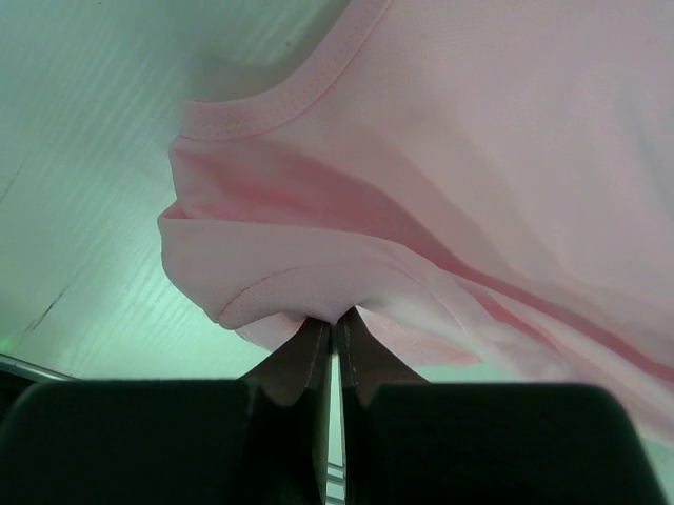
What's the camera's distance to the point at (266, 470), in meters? 0.040 m
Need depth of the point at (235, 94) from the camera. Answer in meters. 0.176 m
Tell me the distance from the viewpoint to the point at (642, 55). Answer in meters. 0.186 m
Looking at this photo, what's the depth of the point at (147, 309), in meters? 0.235 m
